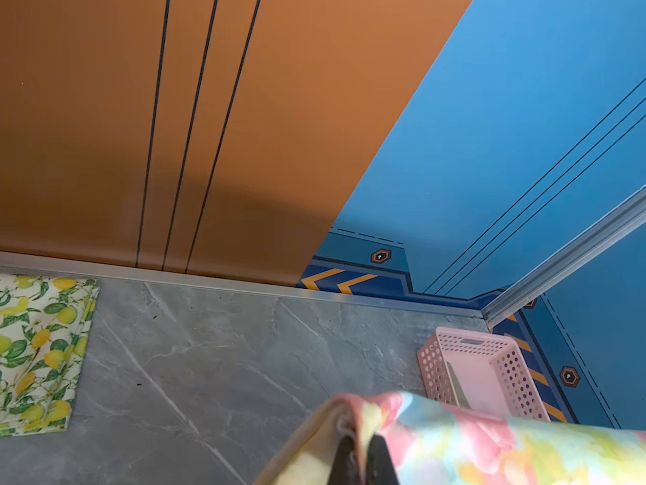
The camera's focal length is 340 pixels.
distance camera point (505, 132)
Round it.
Point (505, 132) sits about 50 cm away.
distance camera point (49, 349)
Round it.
Point (49, 349) sits about 44 cm away.
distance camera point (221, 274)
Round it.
Point (221, 274) sits about 66 cm away.
